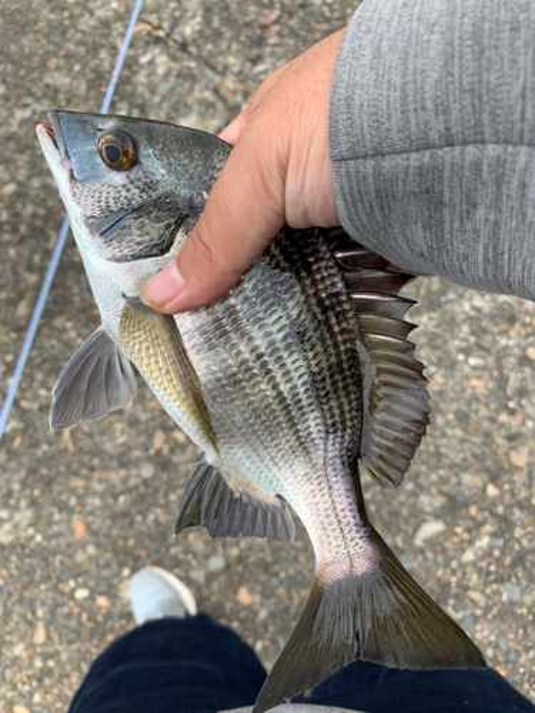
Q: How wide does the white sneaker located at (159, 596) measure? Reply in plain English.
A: roughly 95 mm
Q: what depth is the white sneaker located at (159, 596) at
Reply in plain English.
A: 960 mm, roughly.
